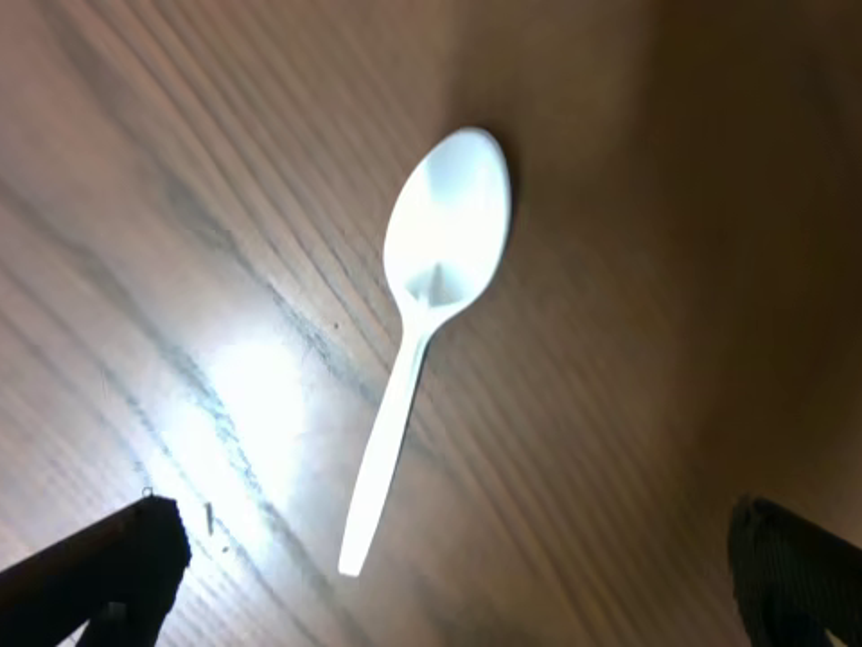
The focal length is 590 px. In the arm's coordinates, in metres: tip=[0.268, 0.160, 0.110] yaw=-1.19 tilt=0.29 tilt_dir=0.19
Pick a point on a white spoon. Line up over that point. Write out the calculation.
White spoon: pixel (448, 232)
Where the gripper would land: (428, 363)
Gap right in the image ~ 0.006 m
Gap up in the image ~ 0.047 m
Image right, in the arm's axes = (cos(yaw), sin(yaw)) = (cos(-1.19), sin(-1.19)) = (0.372, -0.928)
Image up, in the arm's axes = (-sin(yaw), cos(yaw)) = (0.928, 0.372)
Move = gap right * image right + gap up * image up = 0.006 * (0.372, -0.928) + 0.047 * (0.928, 0.372) = (0.046, 0.012) m
New position = tip + move = (0.268, 0.160) + (0.046, 0.012) = (0.314, 0.172) m
Length of the move = sqrt(0.046**2 + 0.012**2) = 0.048 m
Lined up before the move (within 0.02 m)? 0.048 >= 0.02, so no
